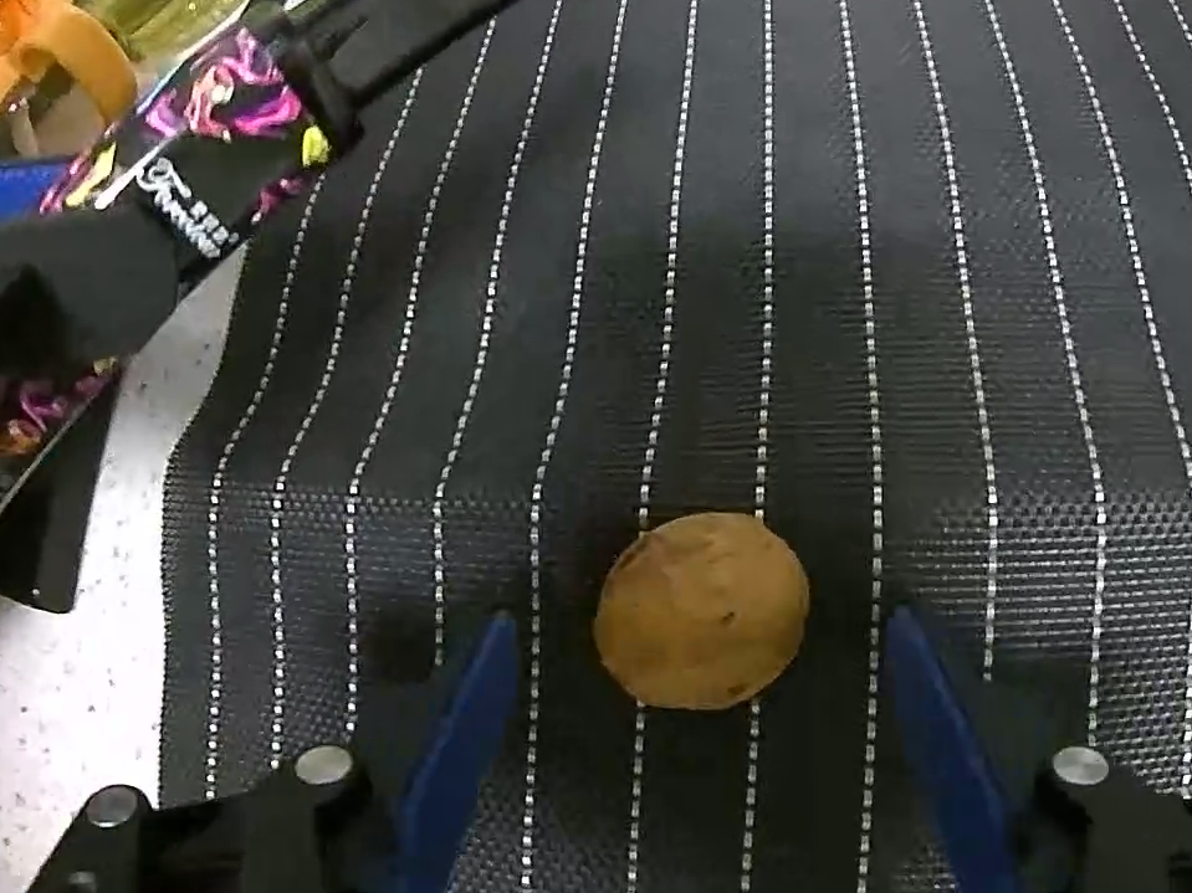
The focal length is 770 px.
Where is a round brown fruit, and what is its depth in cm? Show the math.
Pixel: (699, 619)
Edges: (599, 603), (804, 617)
Size in the image = sqrt((804 - 599)^2 + (617 - 603)^2) = 205 px
True size: about 3.3 cm
Distance from the camera = focal length * true size / size in the image = 770 * 3.3 / 205 = 12.4 cm
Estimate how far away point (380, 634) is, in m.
0.14
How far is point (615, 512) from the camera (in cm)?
13.8
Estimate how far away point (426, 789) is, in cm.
7.4
